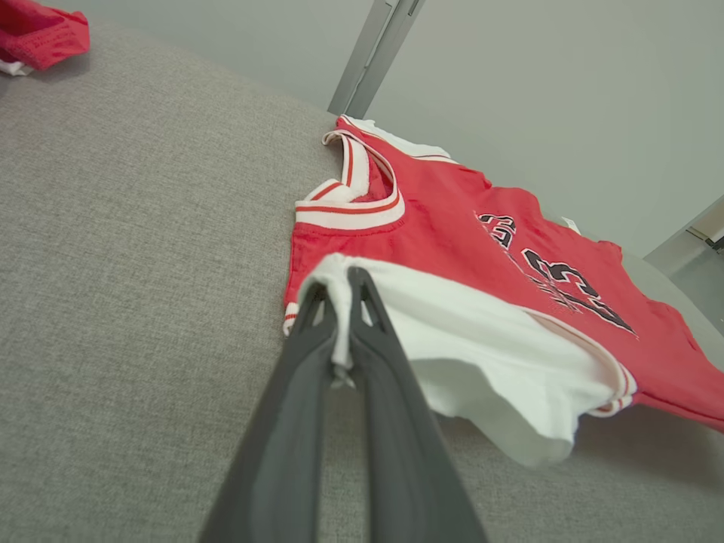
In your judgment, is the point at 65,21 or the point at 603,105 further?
the point at 603,105

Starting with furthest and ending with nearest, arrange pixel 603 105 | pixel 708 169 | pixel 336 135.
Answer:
pixel 708 169 → pixel 603 105 → pixel 336 135

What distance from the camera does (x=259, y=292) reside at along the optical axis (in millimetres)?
188

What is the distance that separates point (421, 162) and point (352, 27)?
0.414 metres

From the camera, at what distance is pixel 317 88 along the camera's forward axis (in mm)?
689

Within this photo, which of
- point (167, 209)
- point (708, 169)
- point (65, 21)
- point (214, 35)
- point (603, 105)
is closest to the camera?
point (167, 209)

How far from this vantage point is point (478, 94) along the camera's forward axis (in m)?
0.730

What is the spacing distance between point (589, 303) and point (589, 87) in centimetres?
62.2

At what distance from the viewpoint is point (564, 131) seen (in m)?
0.808

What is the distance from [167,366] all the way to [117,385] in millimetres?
19

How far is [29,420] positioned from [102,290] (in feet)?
0.183

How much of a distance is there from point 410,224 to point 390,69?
1.712ft

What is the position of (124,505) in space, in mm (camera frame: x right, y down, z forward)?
(-80, 79, 117)

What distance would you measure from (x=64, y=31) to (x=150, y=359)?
238 millimetres

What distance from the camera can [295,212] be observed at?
0.792 feet

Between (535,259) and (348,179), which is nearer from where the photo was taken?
(348,179)

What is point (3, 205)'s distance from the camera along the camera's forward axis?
0.149 m

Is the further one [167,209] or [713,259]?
[713,259]

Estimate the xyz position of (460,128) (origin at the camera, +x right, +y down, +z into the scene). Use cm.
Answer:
(20.6, -30.1, 77.9)

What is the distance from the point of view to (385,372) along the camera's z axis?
0.072m

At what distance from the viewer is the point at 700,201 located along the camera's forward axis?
98.7 centimetres

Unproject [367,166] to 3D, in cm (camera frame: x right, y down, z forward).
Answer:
(0.5, -8.8, 30.4)

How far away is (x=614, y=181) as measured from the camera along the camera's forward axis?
3.004 ft
